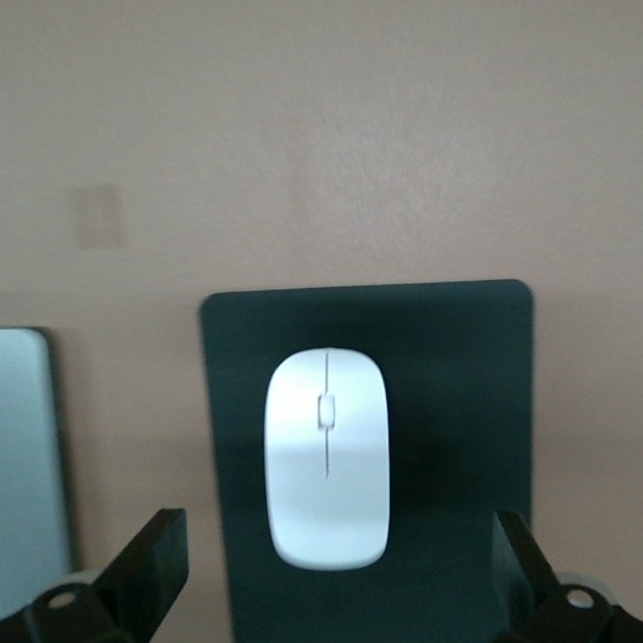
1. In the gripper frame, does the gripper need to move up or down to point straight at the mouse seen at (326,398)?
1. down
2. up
2
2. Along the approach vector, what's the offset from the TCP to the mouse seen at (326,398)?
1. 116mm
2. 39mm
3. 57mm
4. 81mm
4
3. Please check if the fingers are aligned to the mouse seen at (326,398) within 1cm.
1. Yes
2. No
2
